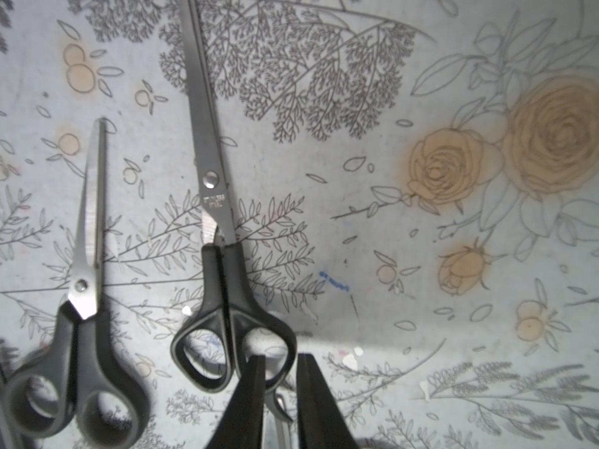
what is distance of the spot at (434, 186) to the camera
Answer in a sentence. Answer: The distance from the camera to the spot at (434, 186) is 10.0 centimetres.
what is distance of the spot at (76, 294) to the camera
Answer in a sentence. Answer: The distance from the camera to the spot at (76, 294) is 9.8 centimetres.
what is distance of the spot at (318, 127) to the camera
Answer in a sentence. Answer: The distance from the camera to the spot at (318, 127) is 9.5 centimetres.
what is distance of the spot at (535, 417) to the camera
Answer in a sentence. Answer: The distance from the camera to the spot at (535, 417) is 12.0 centimetres.
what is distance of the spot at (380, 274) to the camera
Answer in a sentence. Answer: The distance from the camera to the spot at (380, 274) is 10.6 centimetres.
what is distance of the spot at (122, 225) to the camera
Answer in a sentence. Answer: The distance from the camera to the spot at (122, 225) is 9.9 centimetres.
